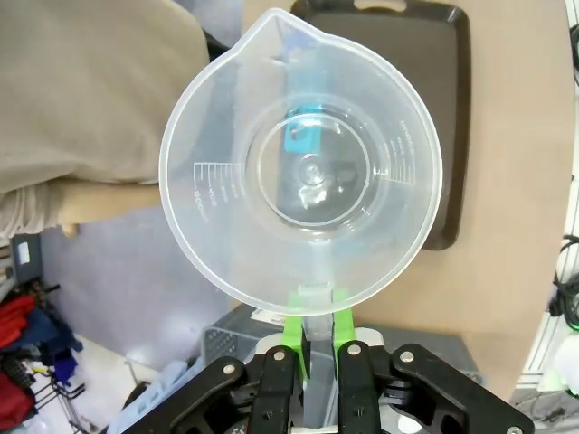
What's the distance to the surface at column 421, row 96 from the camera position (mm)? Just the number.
457
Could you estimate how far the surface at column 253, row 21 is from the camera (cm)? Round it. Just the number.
50
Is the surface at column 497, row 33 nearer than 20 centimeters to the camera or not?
No.
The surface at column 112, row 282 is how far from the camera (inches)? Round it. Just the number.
76
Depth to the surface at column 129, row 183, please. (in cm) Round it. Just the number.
57
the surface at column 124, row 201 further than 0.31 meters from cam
Yes.
